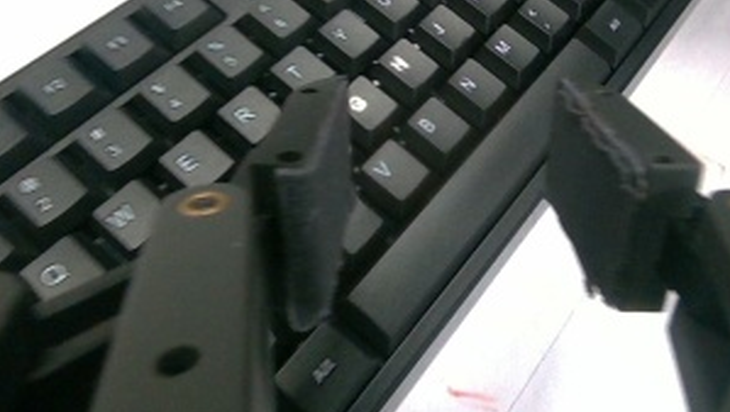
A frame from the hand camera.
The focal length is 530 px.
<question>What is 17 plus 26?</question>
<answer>43</answer>
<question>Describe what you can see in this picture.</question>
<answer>A black computer keyboard lies at an angle on a pale surface. Two dark gripper fingers reach in over it from the bottom and right, and there is a small reddish mark on the surface near the bottom.</answer>
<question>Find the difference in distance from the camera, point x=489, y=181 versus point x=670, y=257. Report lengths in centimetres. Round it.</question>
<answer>6 cm.</answer>
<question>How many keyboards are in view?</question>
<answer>There is one keyboard.</answer>
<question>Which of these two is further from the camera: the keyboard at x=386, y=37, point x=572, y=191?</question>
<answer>The keyboard at x=386, y=37.</answer>
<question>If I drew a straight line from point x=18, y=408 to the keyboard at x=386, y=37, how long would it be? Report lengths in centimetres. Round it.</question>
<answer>13 cm.</answer>
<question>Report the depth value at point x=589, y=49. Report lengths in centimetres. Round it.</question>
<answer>16 cm.</answer>
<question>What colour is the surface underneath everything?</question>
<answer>The surface is white or very pale.</answer>
